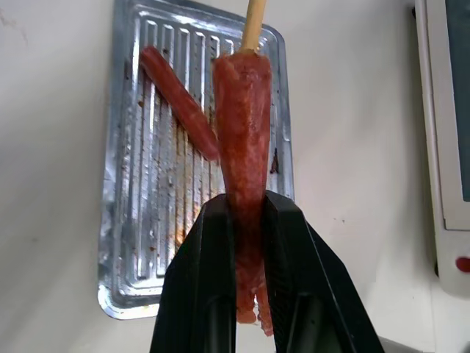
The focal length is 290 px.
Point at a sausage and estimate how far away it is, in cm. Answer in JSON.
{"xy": [188, 112], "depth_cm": 19.9}
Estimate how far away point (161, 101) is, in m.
0.207
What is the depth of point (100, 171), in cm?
19.8
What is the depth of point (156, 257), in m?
0.198
